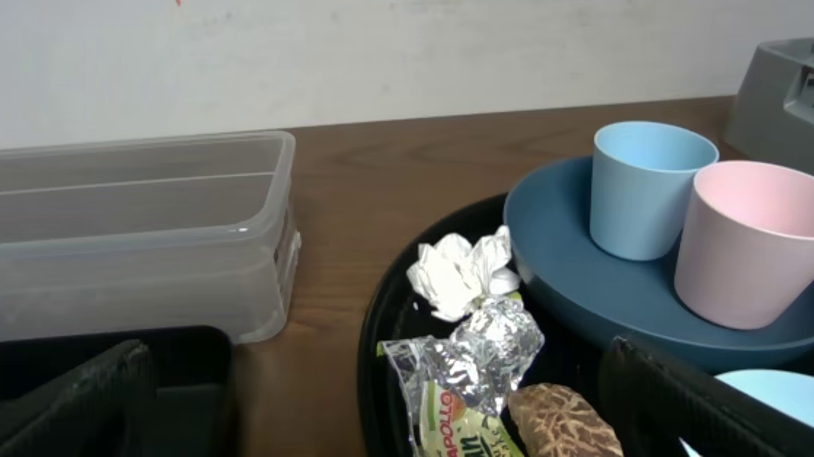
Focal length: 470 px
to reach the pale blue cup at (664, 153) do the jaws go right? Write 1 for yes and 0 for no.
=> 1
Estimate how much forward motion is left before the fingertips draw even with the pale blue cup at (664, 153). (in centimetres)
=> 24.9 cm
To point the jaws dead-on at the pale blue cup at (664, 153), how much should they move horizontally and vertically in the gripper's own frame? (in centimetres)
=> 20.7 cm to the right; 5.0 cm down
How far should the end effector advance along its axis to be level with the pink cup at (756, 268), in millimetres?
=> 137 mm
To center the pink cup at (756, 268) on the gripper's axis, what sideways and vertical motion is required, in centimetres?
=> 20.2 cm to the right; 7.3 cm down
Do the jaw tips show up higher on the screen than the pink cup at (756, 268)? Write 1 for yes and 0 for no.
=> 0
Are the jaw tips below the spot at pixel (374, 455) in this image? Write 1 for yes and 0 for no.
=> 0
